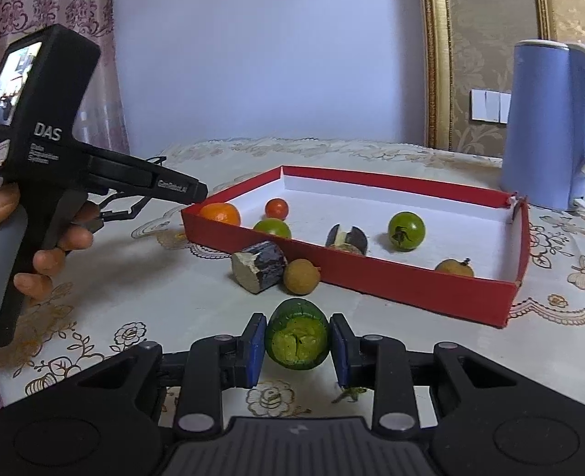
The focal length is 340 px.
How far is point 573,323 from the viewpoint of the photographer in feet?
0.598

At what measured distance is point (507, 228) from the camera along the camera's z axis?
320 mm

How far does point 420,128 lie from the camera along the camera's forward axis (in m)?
1.014

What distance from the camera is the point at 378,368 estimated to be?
0.256ft

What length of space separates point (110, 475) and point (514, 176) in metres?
0.531

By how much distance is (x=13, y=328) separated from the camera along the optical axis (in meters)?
0.151

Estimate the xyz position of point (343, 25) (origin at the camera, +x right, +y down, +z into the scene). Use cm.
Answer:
(16.1, -68.6, 94.6)

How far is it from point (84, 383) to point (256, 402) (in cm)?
12.1

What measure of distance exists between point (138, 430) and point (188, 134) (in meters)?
1.367

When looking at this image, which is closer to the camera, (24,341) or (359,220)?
(24,341)

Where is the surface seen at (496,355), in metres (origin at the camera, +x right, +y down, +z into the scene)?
(0.126, 0.072, 0.175)

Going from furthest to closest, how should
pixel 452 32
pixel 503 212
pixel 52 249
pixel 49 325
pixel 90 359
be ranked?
pixel 452 32, pixel 503 212, pixel 49 325, pixel 90 359, pixel 52 249

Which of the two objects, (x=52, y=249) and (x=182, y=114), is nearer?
(x=52, y=249)

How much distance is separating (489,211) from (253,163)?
451mm

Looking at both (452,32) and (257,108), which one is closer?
(452,32)

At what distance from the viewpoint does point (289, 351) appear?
4.88 inches

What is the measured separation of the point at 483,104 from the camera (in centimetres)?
82.8

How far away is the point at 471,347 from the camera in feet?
0.610

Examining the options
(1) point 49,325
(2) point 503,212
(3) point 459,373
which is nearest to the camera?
(3) point 459,373

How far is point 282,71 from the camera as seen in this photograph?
1072 millimetres

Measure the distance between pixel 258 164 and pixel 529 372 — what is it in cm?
57.4

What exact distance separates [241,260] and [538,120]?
41.9 cm

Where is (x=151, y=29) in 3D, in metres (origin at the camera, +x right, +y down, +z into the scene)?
(-0.580, -0.856, 1.133)
